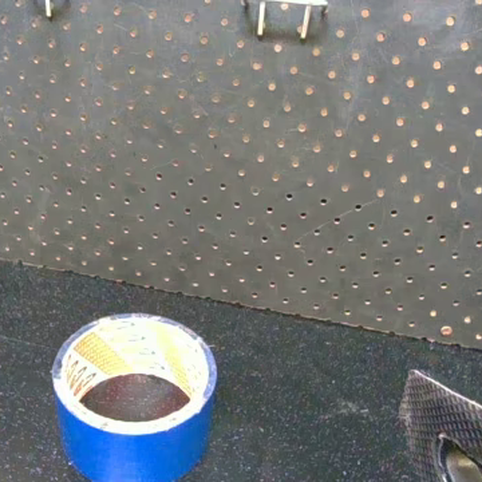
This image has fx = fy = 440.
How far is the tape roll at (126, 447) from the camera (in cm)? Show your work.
Real size ≈ 8.0 cm
Edge pixels: (55, 396), (212, 396)
Size in the image = 212 − 55 = 157 px
Distance = focal length × real size / size in the image = 440 × 8.0 / 157 = 22.4 cm
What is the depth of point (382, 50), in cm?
28.0
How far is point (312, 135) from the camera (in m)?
0.31
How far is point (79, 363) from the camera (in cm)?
25.6
